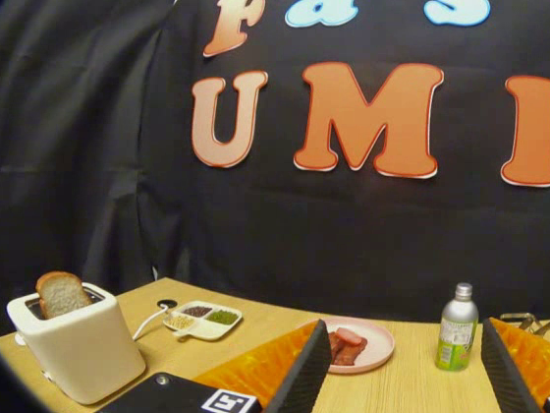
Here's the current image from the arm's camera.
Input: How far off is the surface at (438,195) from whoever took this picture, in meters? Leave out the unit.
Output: 0.686
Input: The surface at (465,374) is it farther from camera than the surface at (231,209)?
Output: no
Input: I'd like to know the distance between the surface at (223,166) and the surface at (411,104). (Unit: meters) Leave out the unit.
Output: 0.596
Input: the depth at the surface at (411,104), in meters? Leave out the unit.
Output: 0.699
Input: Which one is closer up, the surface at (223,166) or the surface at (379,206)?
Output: surface at (379,206)
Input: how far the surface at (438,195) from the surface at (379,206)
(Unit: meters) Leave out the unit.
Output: 0.149
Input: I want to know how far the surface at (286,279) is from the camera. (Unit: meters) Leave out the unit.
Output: 0.916
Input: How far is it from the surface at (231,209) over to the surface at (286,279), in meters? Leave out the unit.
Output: 0.289
